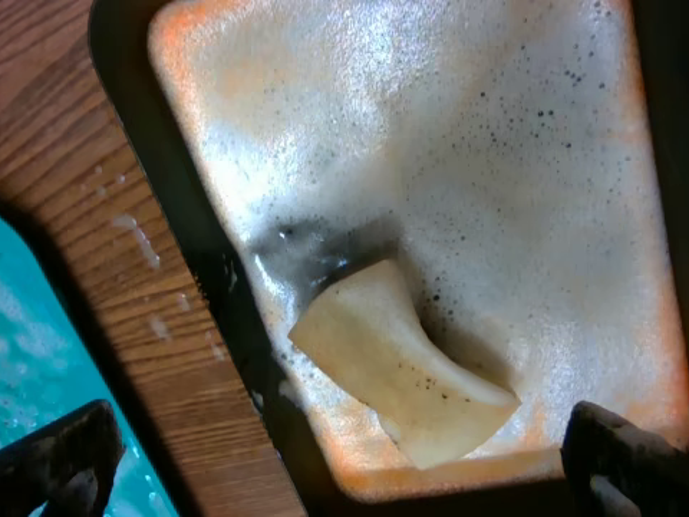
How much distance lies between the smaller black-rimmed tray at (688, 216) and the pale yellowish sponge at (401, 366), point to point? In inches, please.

It comes to 4.8 in.

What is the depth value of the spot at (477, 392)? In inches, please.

The spot at (477, 392) sits about 7.7 in away.

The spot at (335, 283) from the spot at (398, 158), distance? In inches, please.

The distance is about 2.5 in.

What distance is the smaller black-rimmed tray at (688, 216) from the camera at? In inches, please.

6.8 in from the camera.

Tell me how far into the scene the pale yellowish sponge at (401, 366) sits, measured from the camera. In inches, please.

Its depth is about 7.7 in.

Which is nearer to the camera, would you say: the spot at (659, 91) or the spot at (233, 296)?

That's the spot at (659, 91).

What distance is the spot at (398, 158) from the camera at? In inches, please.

Roughly 7.5 in from the viewpoint.

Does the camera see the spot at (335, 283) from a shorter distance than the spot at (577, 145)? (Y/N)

N.

